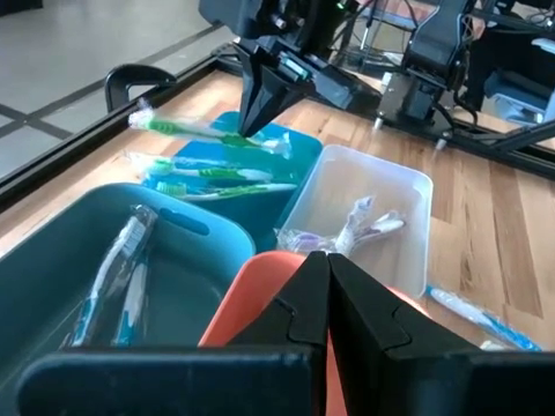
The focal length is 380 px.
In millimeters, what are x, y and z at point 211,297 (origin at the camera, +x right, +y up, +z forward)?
(-58, -78, 328)

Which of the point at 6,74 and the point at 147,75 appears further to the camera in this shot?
the point at 6,74

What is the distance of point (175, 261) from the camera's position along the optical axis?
339 millimetres

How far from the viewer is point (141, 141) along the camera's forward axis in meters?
0.49

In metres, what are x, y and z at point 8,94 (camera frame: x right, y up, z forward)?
(-1.460, 0.619, 2.075)

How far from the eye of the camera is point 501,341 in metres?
0.34

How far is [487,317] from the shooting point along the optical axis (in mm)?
351

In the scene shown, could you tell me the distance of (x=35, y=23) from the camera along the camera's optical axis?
111.42 inches

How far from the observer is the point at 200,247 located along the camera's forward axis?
32.3cm

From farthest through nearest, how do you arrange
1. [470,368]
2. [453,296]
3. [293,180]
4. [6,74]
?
[6,74] → [293,180] → [453,296] → [470,368]

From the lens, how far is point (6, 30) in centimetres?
266.9

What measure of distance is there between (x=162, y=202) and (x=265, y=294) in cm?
11.4

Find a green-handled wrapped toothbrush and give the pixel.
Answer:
(213, 136)

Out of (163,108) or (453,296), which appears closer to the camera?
(453,296)

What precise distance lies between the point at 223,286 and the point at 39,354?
14.2cm

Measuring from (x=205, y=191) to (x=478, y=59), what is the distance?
1.96 metres

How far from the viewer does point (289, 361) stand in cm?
3.5

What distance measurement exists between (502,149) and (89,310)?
615 millimetres
